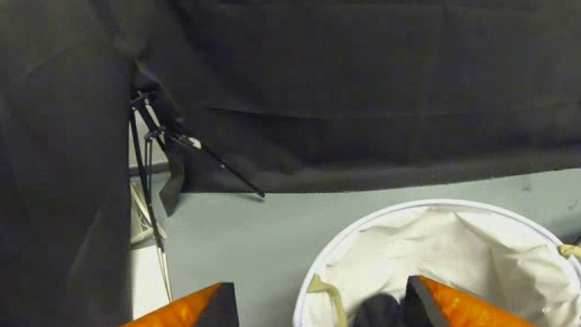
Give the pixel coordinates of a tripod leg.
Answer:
(146, 176)

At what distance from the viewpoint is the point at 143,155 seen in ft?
3.52

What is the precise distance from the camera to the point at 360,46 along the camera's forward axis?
2.494ft

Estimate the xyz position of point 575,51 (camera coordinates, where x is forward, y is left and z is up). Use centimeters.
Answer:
(65.4, -73.1, 30.6)

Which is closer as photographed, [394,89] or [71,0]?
[71,0]

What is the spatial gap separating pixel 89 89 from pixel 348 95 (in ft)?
2.08

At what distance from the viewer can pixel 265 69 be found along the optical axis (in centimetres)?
83.9

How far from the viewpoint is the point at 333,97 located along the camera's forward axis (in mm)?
888

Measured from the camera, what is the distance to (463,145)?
3.195 ft

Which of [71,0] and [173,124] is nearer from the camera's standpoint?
[71,0]

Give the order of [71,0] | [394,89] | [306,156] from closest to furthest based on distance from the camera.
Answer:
[71,0] → [394,89] → [306,156]

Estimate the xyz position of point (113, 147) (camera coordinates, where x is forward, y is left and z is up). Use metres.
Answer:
(0.835, 0.455, 0.036)

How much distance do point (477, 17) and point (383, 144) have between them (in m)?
0.48

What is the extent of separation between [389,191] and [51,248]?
1010mm

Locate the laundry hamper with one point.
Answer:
(551, 250)

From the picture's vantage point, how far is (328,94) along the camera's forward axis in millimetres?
880

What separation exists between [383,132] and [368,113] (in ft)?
0.27

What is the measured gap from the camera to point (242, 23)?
74.2 cm

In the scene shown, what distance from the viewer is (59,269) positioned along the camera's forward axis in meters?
0.68
